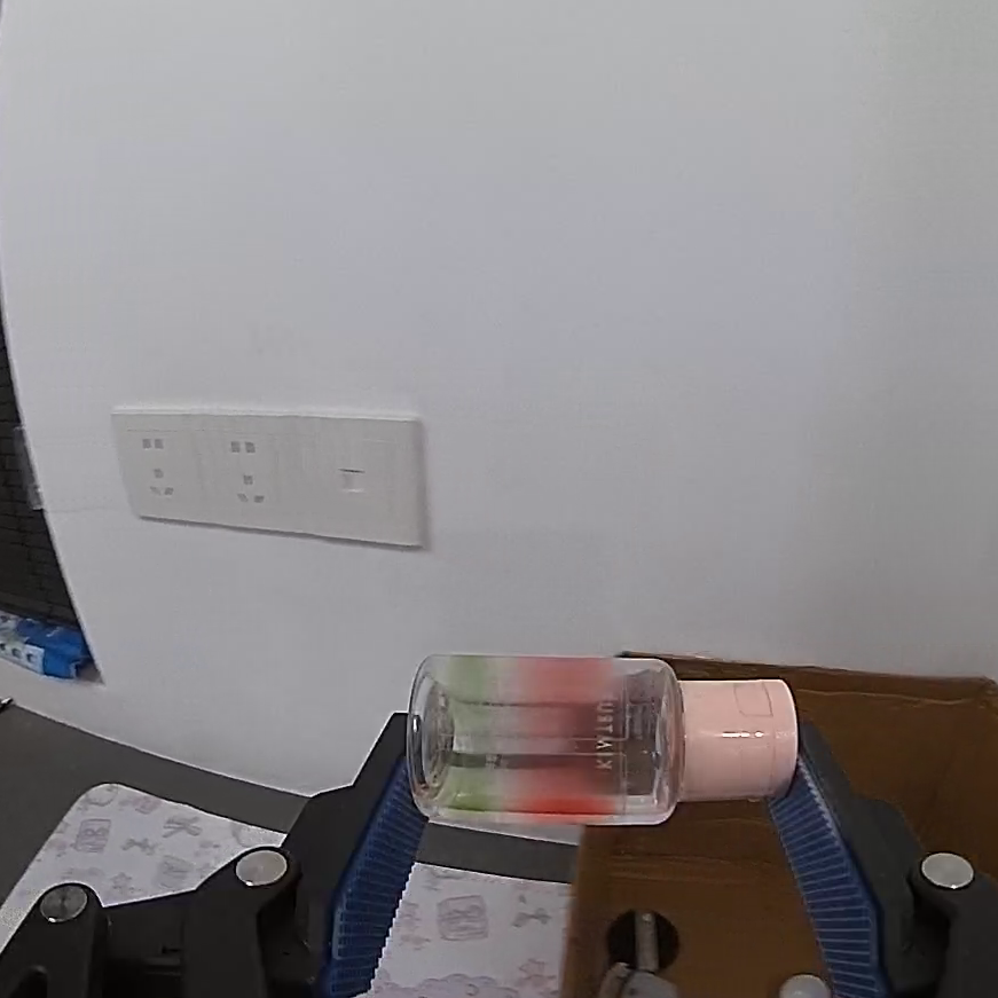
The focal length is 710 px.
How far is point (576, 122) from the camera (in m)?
0.312
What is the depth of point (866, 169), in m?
0.305
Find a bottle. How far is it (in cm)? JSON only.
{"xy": [527, 738], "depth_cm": 10.5}
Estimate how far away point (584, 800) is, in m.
0.104
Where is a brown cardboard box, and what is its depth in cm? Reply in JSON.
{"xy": [941, 748], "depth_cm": 46.5}
